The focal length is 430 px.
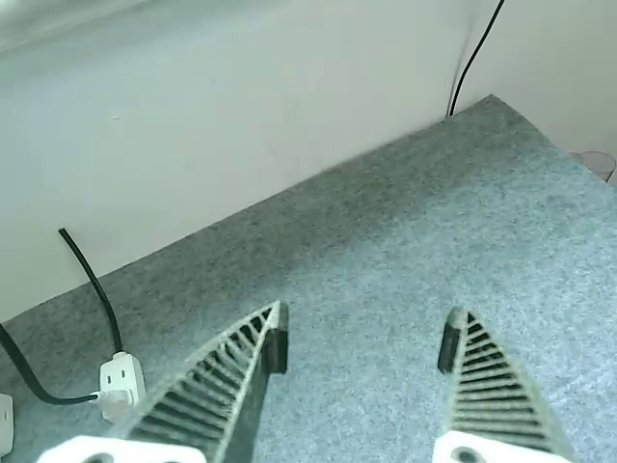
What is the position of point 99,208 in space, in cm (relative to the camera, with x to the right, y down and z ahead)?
(-19.4, -2.0, 38.4)

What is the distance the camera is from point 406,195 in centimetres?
44.8

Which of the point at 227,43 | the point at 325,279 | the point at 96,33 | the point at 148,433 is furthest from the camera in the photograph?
the point at 325,279

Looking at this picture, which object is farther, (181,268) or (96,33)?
(181,268)

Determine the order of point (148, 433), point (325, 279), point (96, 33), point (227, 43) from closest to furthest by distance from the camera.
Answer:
1. point (148, 433)
2. point (96, 33)
3. point (227, 43)
4. point (325, 279)

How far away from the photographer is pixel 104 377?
35.7cm

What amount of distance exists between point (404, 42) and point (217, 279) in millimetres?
289

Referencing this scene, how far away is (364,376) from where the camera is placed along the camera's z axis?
35.3 centimetres

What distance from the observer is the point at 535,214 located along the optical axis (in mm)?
418

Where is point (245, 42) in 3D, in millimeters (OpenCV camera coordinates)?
(-59, -148, 343)

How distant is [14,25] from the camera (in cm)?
22.9

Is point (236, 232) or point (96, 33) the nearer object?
point (96, 33)

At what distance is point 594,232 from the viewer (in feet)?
1.31

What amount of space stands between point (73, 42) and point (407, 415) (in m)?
0.35

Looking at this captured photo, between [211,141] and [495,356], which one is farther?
[211,141]

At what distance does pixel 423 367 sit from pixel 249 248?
198 mm

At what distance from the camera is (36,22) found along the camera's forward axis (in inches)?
9.33

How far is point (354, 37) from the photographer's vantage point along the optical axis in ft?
1.27

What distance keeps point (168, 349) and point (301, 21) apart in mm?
301

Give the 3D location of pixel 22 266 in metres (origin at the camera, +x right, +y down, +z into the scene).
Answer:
(-0.264, 0.031, 0.387)

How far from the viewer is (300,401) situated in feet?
1.14

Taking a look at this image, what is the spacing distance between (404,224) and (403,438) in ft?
0.63

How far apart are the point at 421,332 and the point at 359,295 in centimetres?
6.3
